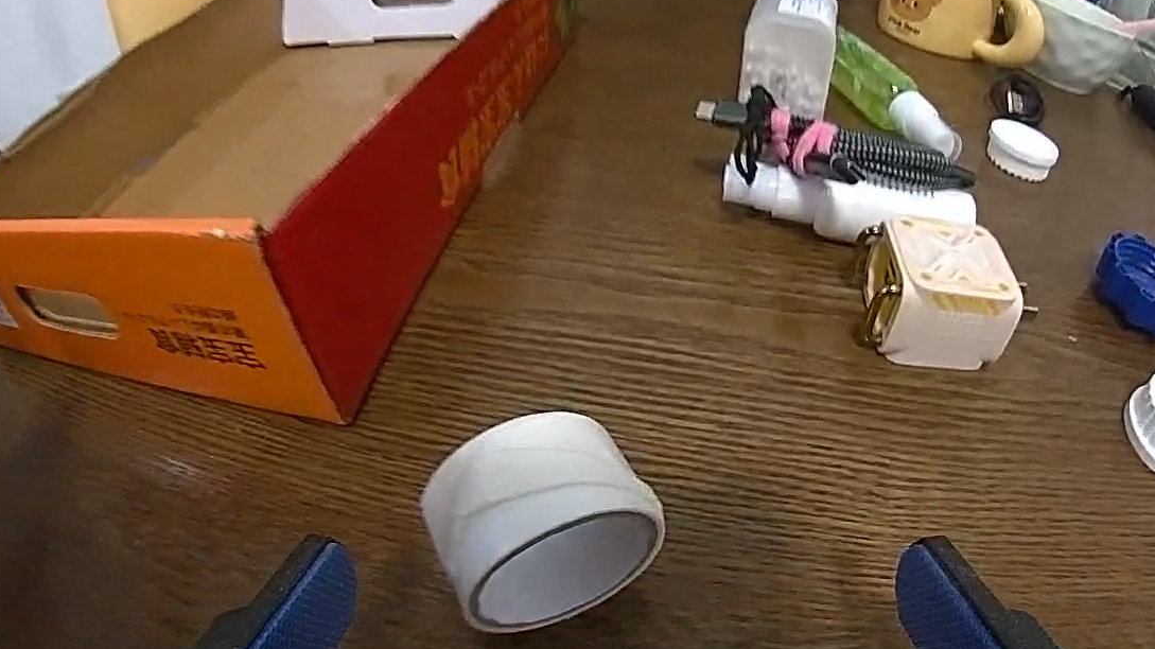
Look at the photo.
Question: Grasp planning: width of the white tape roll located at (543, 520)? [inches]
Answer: 1.6

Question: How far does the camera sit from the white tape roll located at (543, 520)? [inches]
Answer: 4.3

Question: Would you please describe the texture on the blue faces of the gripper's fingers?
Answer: The blue faces have a fine, grid-like texture.

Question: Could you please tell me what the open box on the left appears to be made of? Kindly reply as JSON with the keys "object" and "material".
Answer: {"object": "open box", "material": "cardboard"}

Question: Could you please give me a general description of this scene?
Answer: The photo shows a dark brown wood-grain tabletop with a white roll of tape near the front, between two gripper fingers. A large open box in orange and red sits on the left. Towards the back and right are assorted small items, including bottles, a bundled cable, a pale boxy object with metal parts, and a yellow mug.

